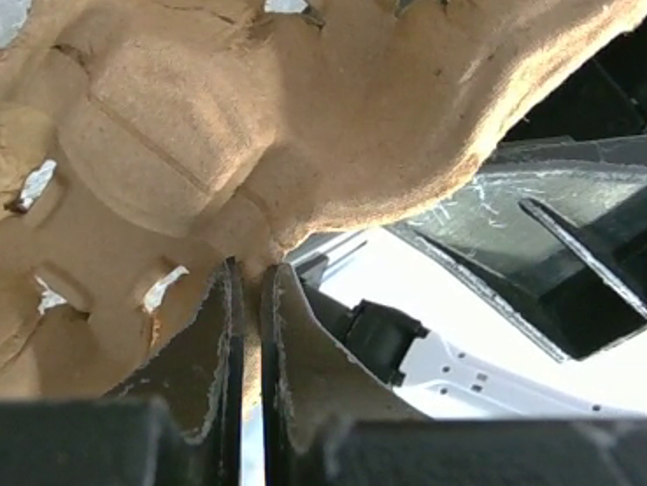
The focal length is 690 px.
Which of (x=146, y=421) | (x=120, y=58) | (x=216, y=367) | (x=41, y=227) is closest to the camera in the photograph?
(x=146, y=421)

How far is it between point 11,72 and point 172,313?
0.061m

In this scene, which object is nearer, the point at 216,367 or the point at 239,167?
the point at 216,367

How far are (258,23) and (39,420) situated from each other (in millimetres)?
123

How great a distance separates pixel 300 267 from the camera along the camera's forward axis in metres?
0.704

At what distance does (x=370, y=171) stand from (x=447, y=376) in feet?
1.628

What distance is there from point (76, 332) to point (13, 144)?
0.152ft

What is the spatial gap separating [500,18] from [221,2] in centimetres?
5.7

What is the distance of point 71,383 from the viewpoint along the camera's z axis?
0.157 meters

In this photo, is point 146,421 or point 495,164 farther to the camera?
point 495,164

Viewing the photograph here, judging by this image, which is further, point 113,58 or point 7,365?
point 7,365

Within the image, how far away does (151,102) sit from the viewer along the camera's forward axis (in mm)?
130

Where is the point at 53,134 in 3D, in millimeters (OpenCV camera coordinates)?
(-59, -23, 143)

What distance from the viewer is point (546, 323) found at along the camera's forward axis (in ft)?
0.588

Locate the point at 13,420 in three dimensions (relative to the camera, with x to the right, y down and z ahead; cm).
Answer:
(-1.5, 0.9, 3.3)

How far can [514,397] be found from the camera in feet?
1.956

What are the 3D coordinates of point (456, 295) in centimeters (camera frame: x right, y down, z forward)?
(17.6, 6.9, 94.8)

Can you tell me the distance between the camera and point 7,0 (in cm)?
21.2

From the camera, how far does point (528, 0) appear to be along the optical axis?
11.9 cm

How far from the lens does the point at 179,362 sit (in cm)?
8.9

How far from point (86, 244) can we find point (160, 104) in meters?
0.040

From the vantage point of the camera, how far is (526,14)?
0.119 metres

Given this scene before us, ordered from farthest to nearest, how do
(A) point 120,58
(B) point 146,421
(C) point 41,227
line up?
(C) point 41,227 > (A) point 120,58 > (B) point 146,421
